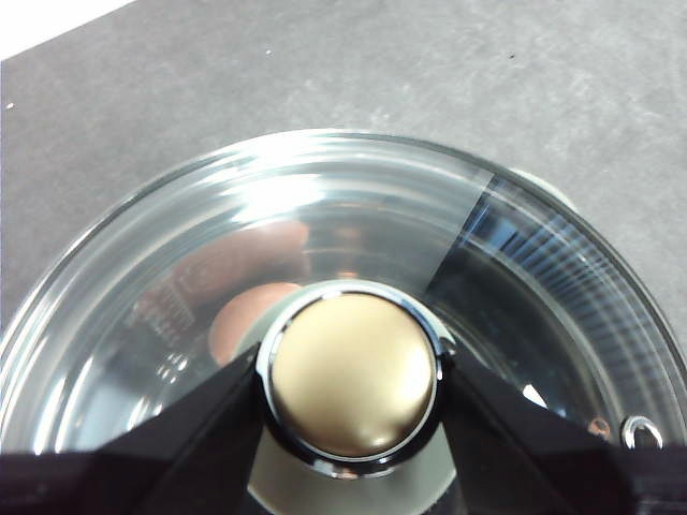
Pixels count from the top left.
A string stretched from the point at x=601, y=210 to the lid seen at x=323, y=225 would measure 26 cm.
The lid seen at x=323, y=225 and the point at x=269, y=368 differ in depth, and the closer of them is the point at x=269, y=368.
From where the picture was taken, the point at x=23, y=405 is about 17 cm away.
Seen from the camera, the point at x=326, y=65 lies at a depth of 45 cm.
The camera sees the point at x=245, y=162 at a depth of 21 cm.
The point at x=245, y=162 and the point at x=23, y=405 sit about 12 cm from each other.
